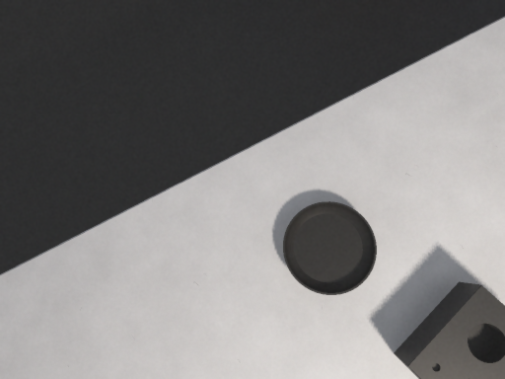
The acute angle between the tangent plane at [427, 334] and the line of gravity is 0°.
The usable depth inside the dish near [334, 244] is 12 mm.
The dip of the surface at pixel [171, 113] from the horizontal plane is 0°.
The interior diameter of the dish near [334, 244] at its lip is 88 mm.
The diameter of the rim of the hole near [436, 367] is 7 mm.
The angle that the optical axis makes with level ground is 78°.
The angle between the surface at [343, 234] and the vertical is 90°.
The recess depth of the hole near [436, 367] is 4 mm.
